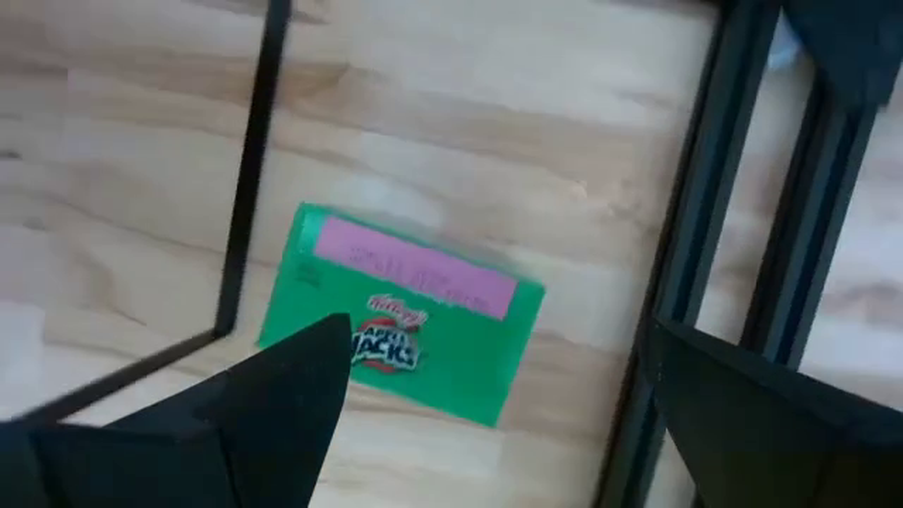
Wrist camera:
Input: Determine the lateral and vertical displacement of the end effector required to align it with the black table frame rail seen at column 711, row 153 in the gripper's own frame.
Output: Right 113 millimeters; up 26 millimeters.
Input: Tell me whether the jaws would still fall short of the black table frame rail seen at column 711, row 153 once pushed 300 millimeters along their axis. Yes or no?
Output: No.
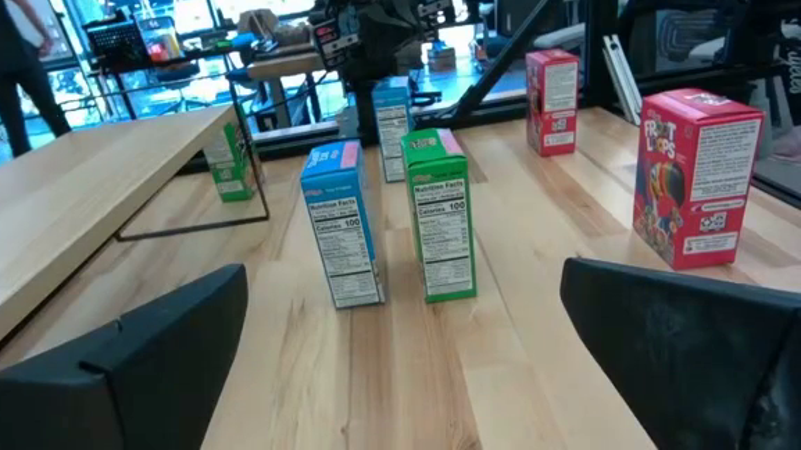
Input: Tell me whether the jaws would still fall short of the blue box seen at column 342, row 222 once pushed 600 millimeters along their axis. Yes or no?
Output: No.
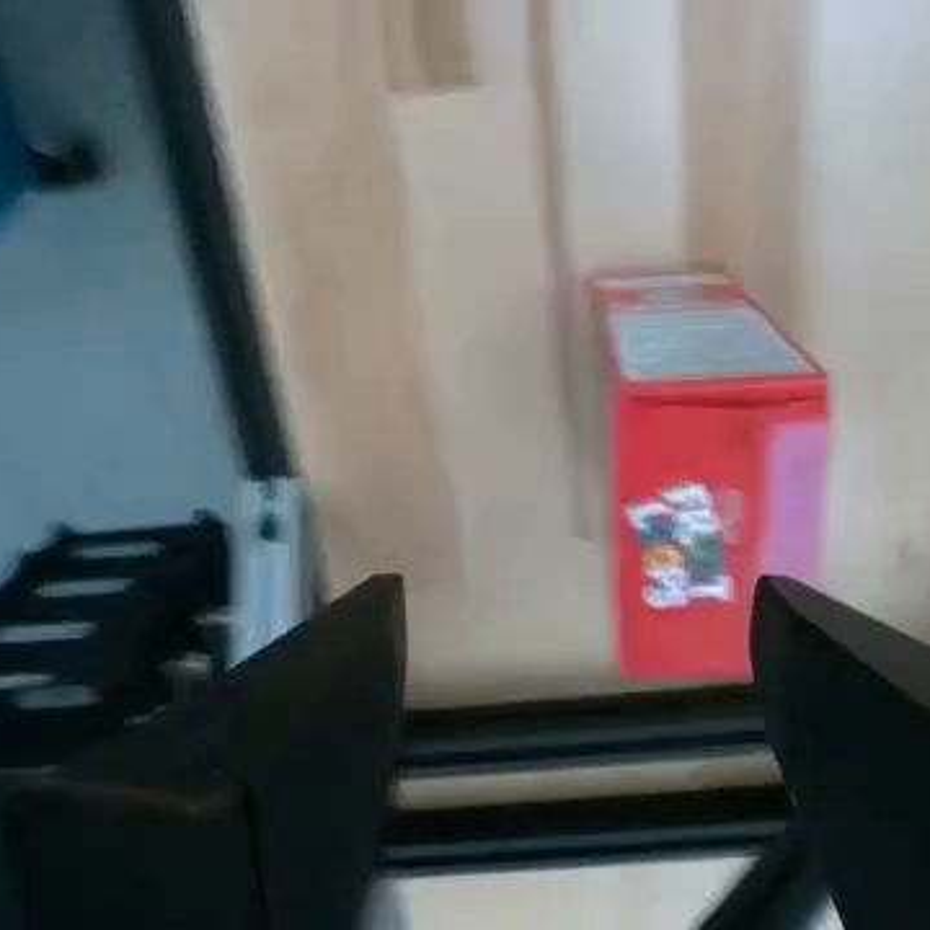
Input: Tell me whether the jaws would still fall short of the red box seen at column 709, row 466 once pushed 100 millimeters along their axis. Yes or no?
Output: No.
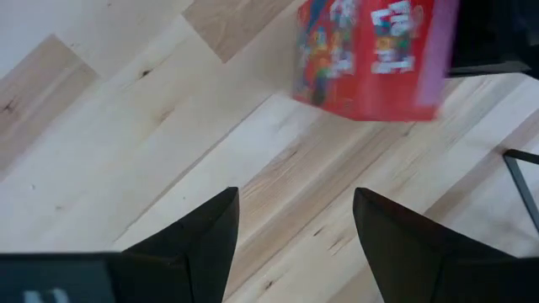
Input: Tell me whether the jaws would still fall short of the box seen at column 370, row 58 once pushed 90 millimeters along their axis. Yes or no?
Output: No.
